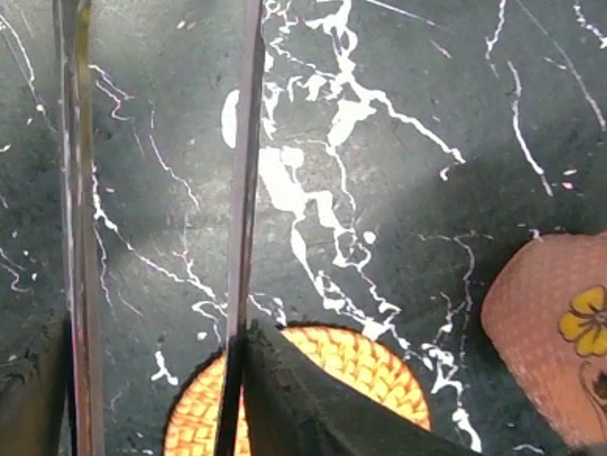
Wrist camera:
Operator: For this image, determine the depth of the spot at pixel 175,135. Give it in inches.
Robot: 9.0 in from the camera.
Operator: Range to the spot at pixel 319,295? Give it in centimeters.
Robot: Roughly 26.0 cm from the viewpoint.
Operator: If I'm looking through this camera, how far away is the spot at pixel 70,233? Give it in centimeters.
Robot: The spot at pixel 70,233 sits about 22.5 cm away.
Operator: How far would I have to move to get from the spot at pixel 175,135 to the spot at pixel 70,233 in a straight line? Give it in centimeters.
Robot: Somewhere around 5.0 cm.
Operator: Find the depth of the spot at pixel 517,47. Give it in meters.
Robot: The camera is 0.258 m from the spot at pixel 517,47.
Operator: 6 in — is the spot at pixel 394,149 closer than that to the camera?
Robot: No
